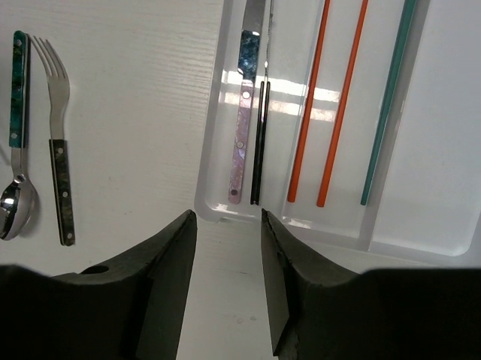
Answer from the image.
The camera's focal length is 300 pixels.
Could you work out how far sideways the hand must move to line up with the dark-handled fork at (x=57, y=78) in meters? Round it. Estimate: 0.18 metres to the left.
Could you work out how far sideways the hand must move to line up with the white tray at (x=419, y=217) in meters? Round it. Estimate: 0.18 metres to the right.
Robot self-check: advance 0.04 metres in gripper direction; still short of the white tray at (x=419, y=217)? yes
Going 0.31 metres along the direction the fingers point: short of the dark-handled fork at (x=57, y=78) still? no
